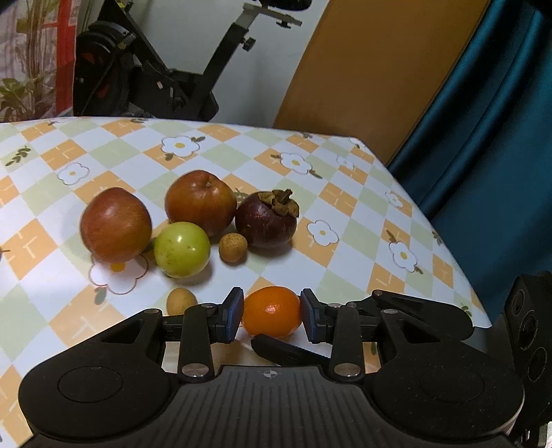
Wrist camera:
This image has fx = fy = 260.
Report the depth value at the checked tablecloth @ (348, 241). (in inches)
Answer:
12.5 in
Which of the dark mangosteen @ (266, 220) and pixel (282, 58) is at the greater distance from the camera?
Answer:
pixel (282, 58)
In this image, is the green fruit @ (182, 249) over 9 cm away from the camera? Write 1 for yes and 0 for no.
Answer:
1
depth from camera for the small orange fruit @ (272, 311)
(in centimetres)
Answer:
14.3 cm
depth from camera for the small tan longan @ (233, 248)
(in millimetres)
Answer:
225 mm
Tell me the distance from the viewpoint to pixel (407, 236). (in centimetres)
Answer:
37.9 cm
